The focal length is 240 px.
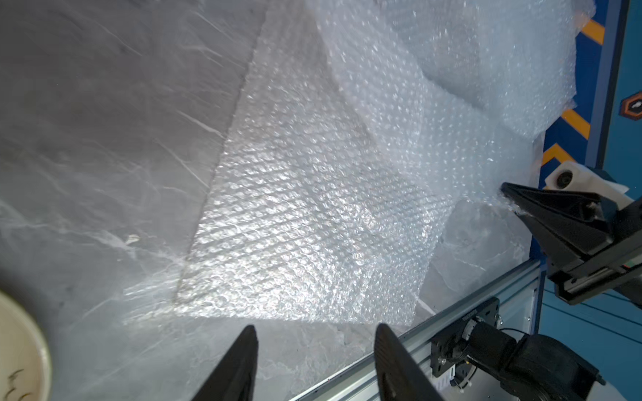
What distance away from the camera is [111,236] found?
16.3 centimetres

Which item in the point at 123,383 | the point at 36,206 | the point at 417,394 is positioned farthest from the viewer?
the point at 123,383

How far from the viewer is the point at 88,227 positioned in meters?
0.16

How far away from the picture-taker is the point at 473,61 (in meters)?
0.34

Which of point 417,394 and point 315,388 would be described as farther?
point 315,388

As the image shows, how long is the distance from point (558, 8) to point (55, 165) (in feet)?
2.21

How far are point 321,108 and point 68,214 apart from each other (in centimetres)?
19.7

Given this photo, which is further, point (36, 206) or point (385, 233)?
point (385, 233)

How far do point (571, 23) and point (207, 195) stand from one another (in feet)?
2.18

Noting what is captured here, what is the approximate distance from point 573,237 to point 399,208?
6.02 inches

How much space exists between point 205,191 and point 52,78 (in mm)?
102

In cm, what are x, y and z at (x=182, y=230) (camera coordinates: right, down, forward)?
(-10.5, 2.1, 18.4)

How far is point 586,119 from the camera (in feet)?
1.63

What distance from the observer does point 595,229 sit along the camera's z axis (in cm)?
19.8

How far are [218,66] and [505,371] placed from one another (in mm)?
519

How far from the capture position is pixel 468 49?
33.2 centimetres

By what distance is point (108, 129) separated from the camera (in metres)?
0.15

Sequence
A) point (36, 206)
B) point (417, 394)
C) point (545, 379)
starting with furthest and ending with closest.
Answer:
point (545, 379), point (36, 206), point (417, 394)

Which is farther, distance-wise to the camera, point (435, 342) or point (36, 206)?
point (435, 342)

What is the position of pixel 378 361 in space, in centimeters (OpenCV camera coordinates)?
(2.1, 5.6, 9.0)

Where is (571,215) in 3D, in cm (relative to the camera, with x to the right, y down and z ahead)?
(21.4, 1.2, 21.1)

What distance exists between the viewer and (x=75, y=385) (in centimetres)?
16.4

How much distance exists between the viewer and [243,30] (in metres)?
0.19
